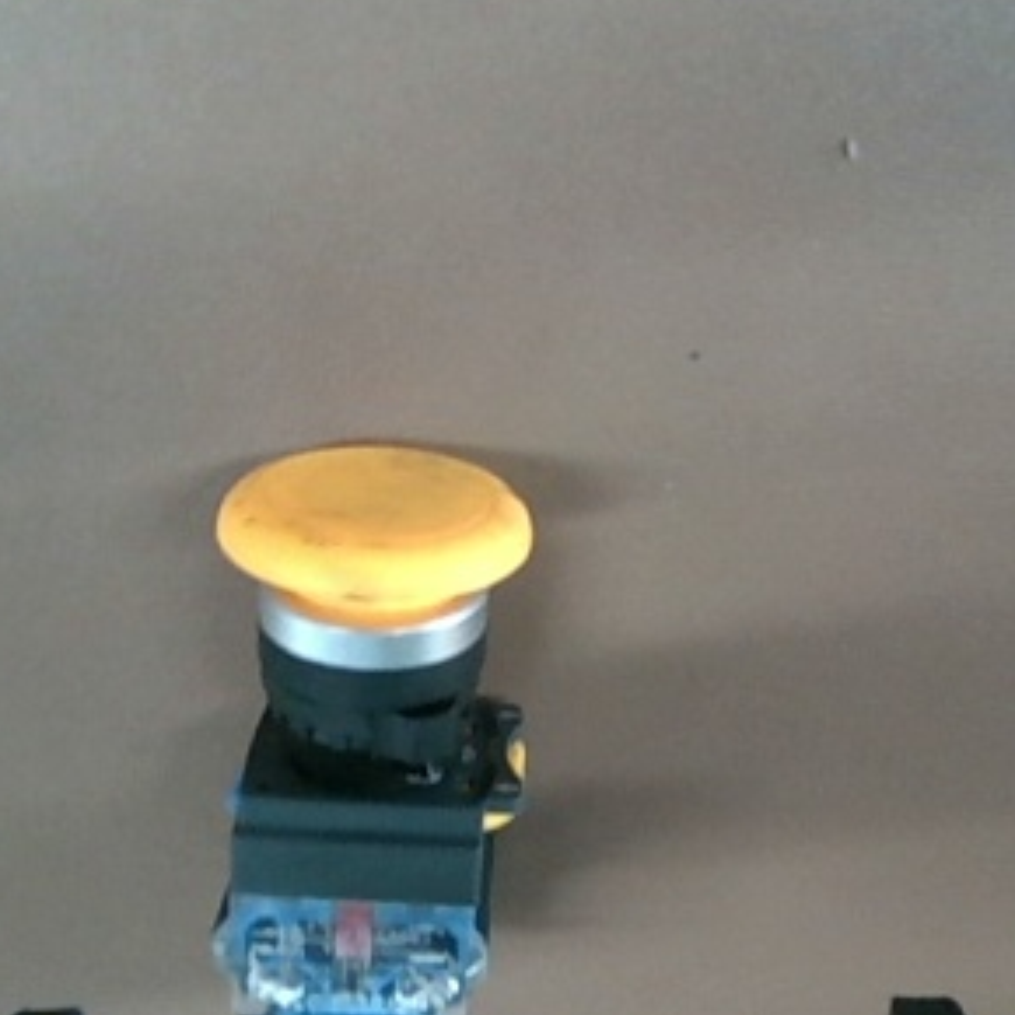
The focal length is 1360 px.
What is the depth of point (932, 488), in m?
0.193
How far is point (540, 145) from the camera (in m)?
0.174
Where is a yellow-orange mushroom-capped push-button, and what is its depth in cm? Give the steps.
Pixel: (379, 789)
Edges: (255, 742), (524, 744)
Size in the image = sqrt((524 - 255)^2 + (744 - 742)^2) = 269 px
True size ≈ 3.7 cm
Distance = focal length * true size / size in the image = 1360 * 3.7 / 269 = 18.7 cm
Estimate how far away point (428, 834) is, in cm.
17.8
